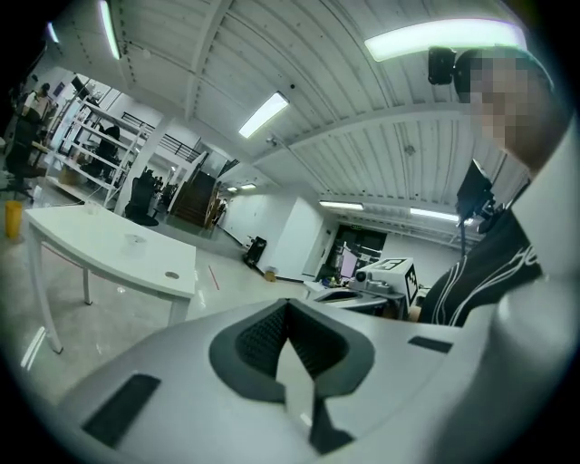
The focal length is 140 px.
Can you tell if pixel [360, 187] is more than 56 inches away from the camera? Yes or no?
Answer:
yes
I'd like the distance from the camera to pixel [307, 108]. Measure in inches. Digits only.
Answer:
55.0
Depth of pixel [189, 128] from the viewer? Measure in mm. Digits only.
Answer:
2186
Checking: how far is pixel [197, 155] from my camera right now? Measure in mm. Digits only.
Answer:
5645
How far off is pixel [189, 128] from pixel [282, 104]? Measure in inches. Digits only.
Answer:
99.8
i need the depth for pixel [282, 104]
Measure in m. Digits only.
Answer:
1.145
